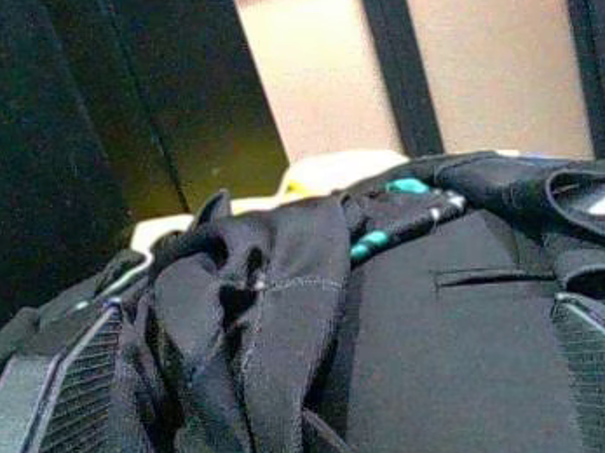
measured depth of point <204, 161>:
0.490 metres
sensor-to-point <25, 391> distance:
0.081 metres
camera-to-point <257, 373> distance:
0.174 metres
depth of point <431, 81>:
0.934 metres
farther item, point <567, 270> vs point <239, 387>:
Point <567, 270>
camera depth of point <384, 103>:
0.917 metres
